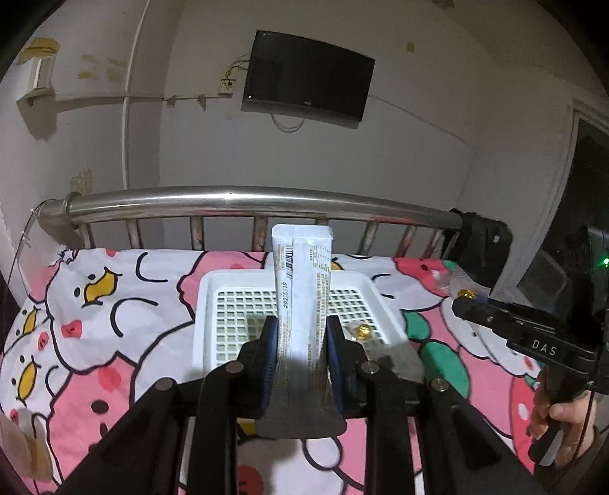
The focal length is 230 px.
* **the pink cartoon sheet seen at column 126, row 297 compared to the steel rail seen at column 243, row 201, nearer:** The pink cartoon sheet
* **the white slotted tray seen at column 205, row 304 compared to pixel column 299, row 124, nearer:** The white slotted tray seen at column 205, row 304
* **pixel column 403, row 189 compared to pixel column 459, row 382, nearer:** Pixel column 459, row 382
* **the gold sweet seen at column 362, row 330 compared to pixel column 430, row 217, nearer:** The gold sweet seen at column 362, row 330
* **pixel column 164, row 224 compared to pixel column 417, row 274, nearer:** Pixel column 417, row 274
* **pixel column 429, row 308 depth from viewpoint:** 46.6 cm
* **the gold sweet seen at column 362, row 330 / the pink cartoon sheet seen at column 126, row 297 distance:** 40.3 cm
